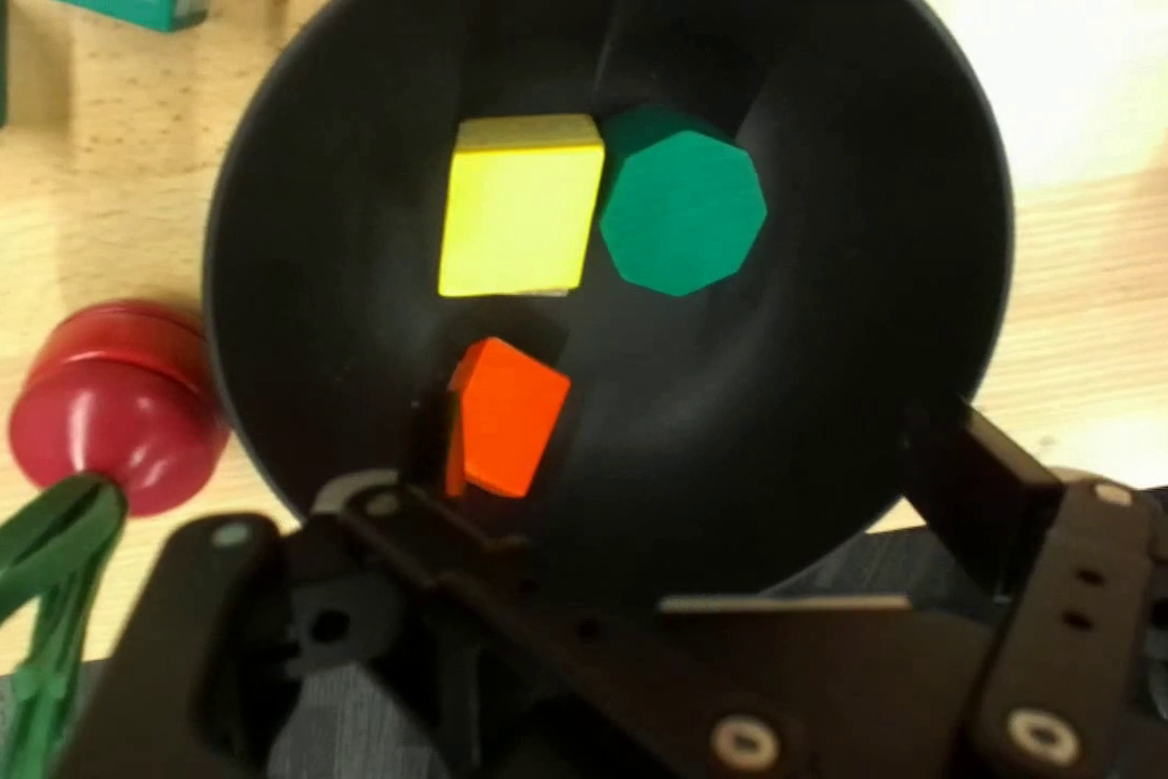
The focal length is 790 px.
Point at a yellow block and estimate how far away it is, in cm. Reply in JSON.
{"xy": [528, 158], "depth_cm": 17.4}
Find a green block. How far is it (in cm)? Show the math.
Location: (681, 218)
Edge pixels: (602, 199), (764, 201)
Span in the image = sqrt((764 - 602)**2 + (201 - 199)**2) = 162 px
Physical span ~ 3.7 cm
Distance = focal length * physical span / span in the image = 790 * 3.7 / 162 = 18.0 cm
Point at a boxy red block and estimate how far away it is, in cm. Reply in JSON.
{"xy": [508, 387], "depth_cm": 21.7}
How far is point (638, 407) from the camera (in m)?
0.247
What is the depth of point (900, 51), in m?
0.157
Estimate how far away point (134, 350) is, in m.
0.195
